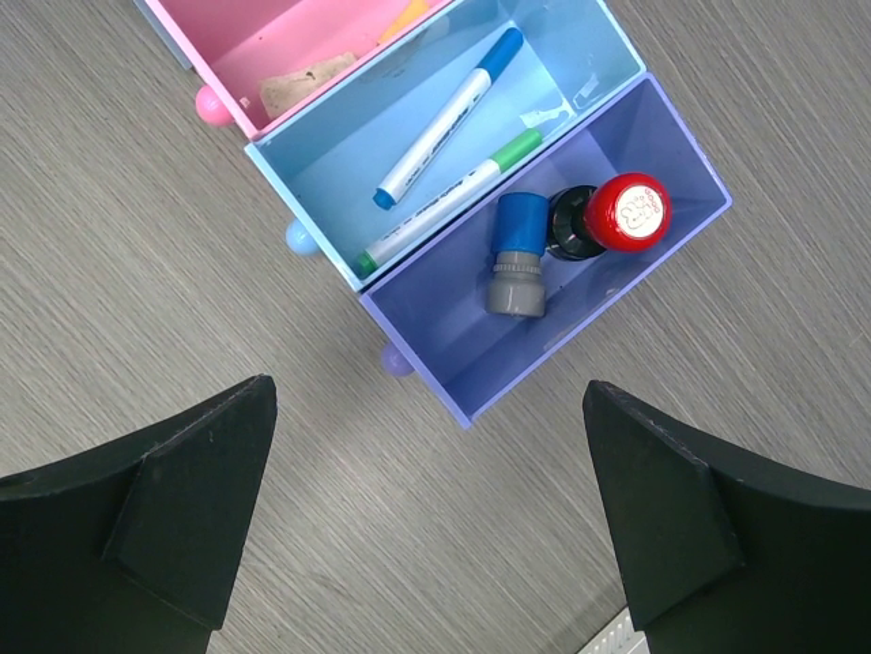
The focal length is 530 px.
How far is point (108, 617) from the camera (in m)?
0.07
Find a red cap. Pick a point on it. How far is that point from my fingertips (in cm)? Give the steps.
Where the fingertips would meet: at (427, 390), depth: about 14.9 cm
Red cap: at (628, 217), depth: about 23.5 cm
Ahead = object depth - fingertip depth = 23.5 - 14.9 = 8.6 cm
Right of the fingertips: about 8.7 cm
Down from the fingertips: about -6.6 cm
Total distance = sqrt(ahead^2 + right^2 + down^2) = sqrt(8.6^2 + 8.7^2 + (-6.6)^2) = 13.9 cm
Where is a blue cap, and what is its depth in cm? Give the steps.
Pixel: (521, 211)
Edges: (518, 250), (524, 192)
Span in pixels = sqrt((524 - 518)^2 + (250 - 192)^2) = 58 px
Physical span: about 3.1 cm
Depth = focal length * physical span / span in pixels = 530 * 3.1 / 58 = 28.3 cm
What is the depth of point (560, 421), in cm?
31.8
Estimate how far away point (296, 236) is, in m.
0.25
